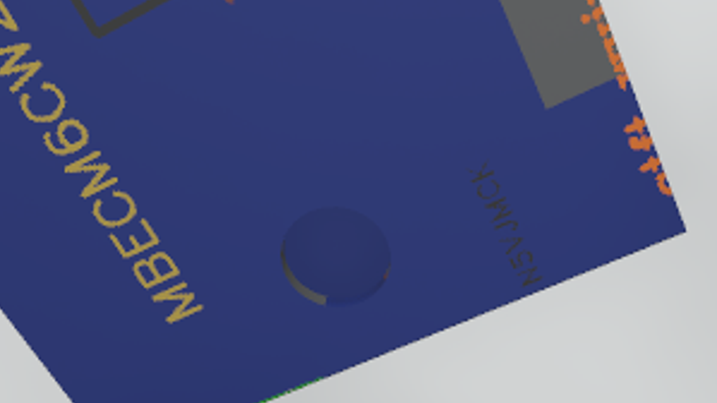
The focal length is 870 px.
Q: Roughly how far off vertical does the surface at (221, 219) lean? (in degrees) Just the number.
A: 90
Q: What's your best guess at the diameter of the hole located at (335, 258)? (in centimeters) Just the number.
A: 2
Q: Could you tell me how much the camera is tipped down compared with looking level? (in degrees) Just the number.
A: 68
